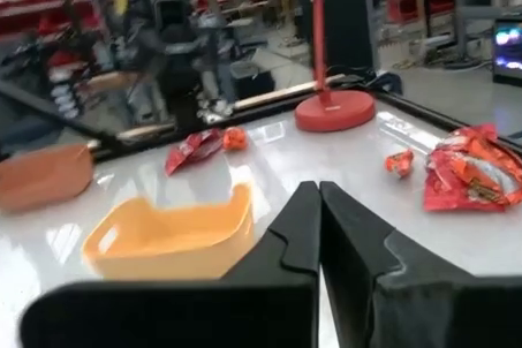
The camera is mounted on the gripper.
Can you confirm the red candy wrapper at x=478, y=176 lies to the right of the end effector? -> yes
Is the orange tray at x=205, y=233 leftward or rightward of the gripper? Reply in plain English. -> I'm going with left.
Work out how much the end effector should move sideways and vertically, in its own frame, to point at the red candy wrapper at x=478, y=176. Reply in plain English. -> You'd move 0.185 m right and 0.111 m down.
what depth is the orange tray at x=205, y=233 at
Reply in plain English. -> Somewhere near 0.398 m.
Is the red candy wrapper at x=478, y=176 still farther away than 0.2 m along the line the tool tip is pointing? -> yes
